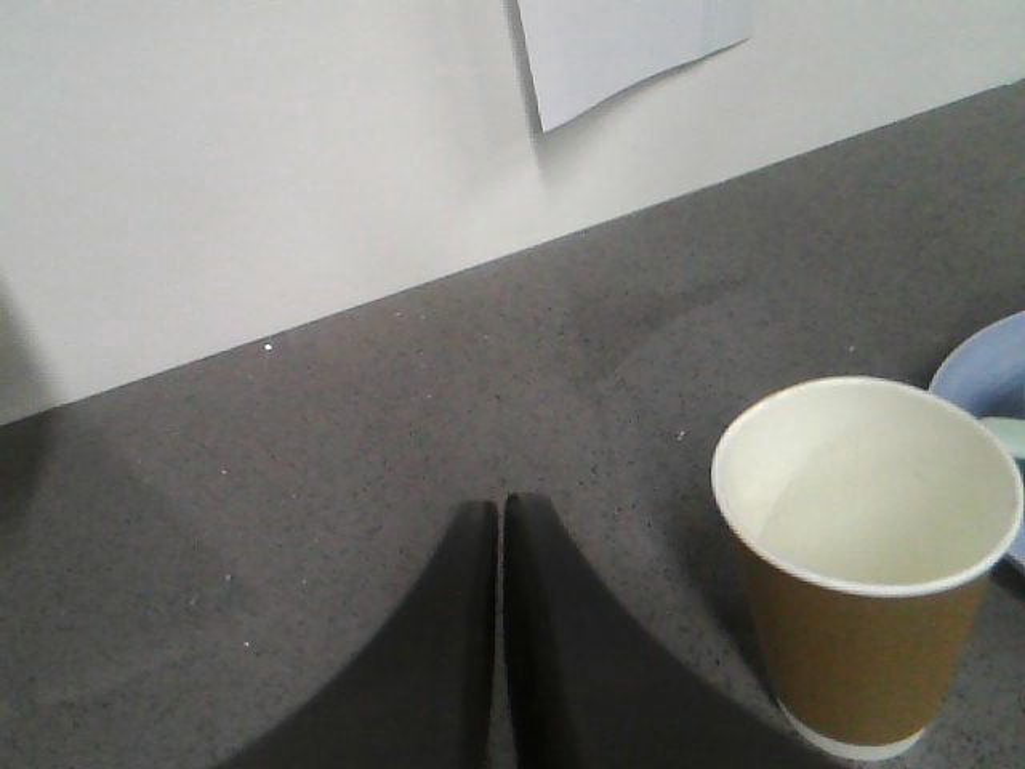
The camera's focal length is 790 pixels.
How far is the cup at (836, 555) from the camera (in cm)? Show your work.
Actual size ≈ 12.9 cm
Opposite edges: (775, 696), (911, 387)
Apparent size = sqrt((911 - 775)^2 + (696 - 387)^2) = 338 px
Distance = focal length * actual size / apparent size = 790 * 12.9 / 338 = 30.2 cm
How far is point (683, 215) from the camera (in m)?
0.630
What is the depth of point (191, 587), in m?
0.438
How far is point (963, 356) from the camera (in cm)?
40.4
